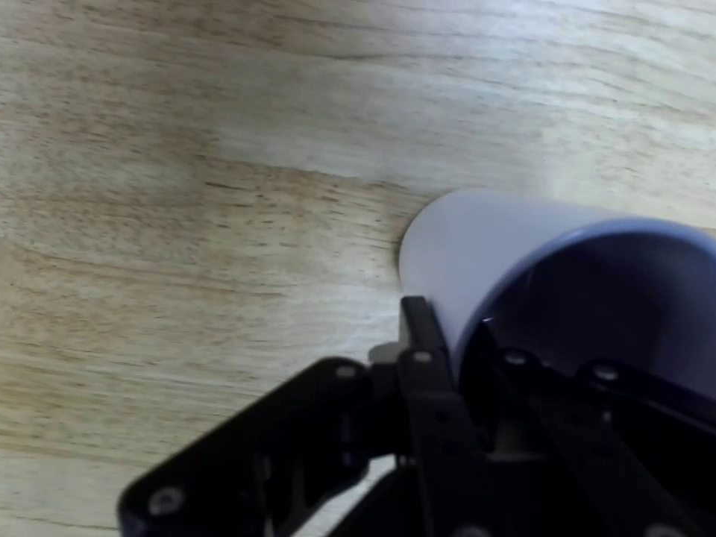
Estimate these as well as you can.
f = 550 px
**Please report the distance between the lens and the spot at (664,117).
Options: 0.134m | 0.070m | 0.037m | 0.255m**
0.255m

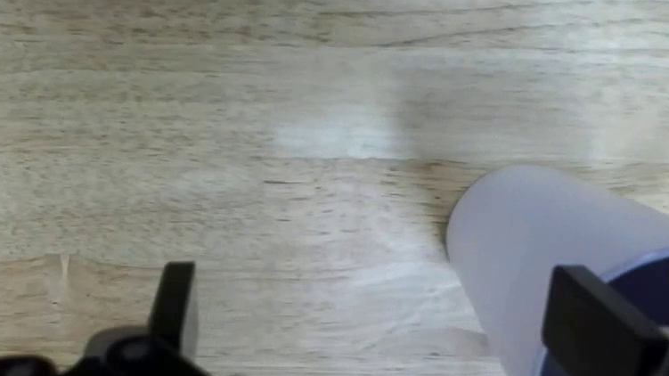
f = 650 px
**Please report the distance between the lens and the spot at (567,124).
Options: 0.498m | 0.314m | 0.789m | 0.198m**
0.314m

